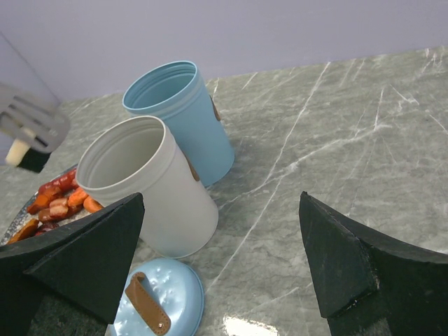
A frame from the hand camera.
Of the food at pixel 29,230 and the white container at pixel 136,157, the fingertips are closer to the white container.
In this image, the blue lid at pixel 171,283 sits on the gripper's left.
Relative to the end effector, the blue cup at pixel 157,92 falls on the left.
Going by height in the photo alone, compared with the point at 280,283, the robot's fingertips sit higher.
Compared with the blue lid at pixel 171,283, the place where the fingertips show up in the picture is higher.
